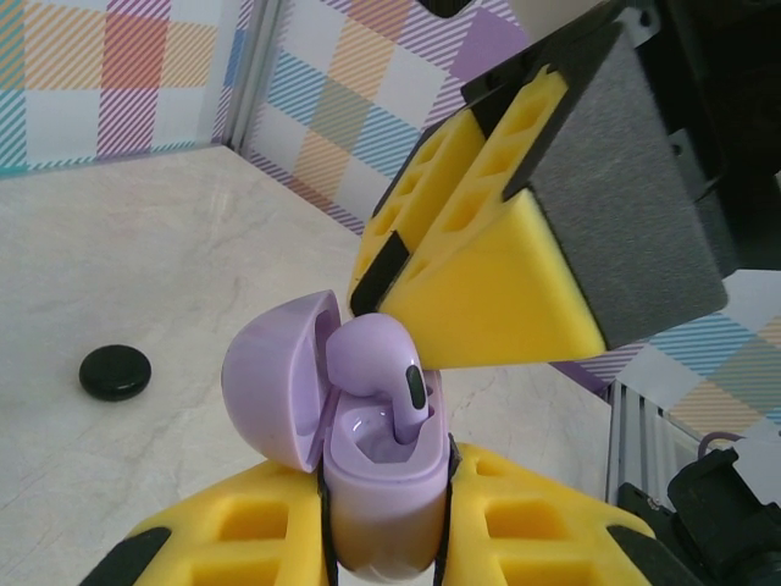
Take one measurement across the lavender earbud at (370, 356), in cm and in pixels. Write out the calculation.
Actual size ≈ 2.0 cm
Edges: (338, 330), (426, 404)
Size in the image = √((426 − 338)² + (404 − 330)²) = 115 px
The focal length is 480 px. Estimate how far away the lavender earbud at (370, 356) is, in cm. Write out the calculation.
Distance = focal length × actual size / size in the image = 480 × 2.0 / 115 = 8.3 cm
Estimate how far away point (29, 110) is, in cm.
52.0
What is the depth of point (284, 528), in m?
0.07
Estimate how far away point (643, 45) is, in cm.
9.8
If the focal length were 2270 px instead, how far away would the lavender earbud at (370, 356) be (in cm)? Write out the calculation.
Distance = focal length × actual size / size in the image = 2270 × 2.0 / 115 = 39.5 cm
